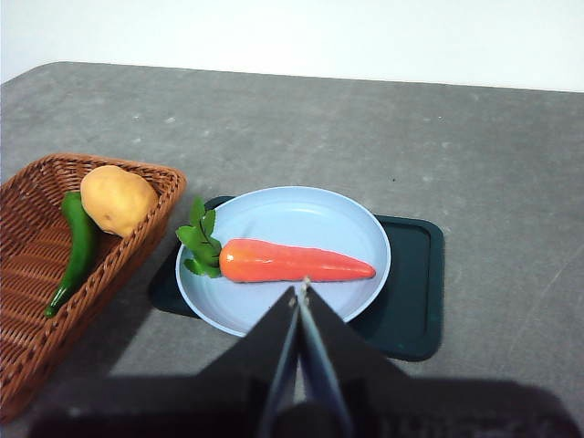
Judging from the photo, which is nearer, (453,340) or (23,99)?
(453,340)

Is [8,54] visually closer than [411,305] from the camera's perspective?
No

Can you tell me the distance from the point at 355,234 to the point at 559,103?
43.4 cm

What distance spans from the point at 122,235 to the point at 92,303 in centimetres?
9.7

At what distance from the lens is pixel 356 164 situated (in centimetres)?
53.6

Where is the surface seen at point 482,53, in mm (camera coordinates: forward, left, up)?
(648, -286, 258)

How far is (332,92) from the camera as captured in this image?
27.50 inches

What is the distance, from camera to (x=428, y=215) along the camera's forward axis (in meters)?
0.451

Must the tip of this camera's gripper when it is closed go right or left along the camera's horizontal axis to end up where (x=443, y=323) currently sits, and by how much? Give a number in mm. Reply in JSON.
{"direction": "right", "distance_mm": 121}

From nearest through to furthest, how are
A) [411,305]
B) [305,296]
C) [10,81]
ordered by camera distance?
[305,296]
[411,305]
[10,81]

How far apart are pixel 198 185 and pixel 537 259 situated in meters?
0.387

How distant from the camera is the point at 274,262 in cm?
36.6

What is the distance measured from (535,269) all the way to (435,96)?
1.207ft

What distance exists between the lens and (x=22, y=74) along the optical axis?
0.859m

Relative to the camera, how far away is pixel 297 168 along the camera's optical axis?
1.764 ft

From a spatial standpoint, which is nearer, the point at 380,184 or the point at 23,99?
the point at 380,184

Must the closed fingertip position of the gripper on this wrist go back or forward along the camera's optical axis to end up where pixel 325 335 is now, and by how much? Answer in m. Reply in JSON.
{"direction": "back", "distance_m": 0.028}

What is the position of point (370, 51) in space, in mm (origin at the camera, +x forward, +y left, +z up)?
(697, -121, 281)

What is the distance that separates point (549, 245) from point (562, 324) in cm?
9.5

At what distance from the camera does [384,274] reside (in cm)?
35.2

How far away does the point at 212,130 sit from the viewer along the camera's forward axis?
629 mm

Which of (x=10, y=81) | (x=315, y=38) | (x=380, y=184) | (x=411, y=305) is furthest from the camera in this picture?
(x=10, y=81)

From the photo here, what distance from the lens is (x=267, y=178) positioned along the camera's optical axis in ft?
1.725

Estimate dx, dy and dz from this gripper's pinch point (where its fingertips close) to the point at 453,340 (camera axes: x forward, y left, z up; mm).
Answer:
(214, -124, -71)

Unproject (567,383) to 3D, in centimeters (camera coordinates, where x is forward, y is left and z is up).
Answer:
(30.4, -19.8, -12.3)

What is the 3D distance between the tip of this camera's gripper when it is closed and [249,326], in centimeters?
23.7

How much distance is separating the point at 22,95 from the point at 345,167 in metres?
0.648
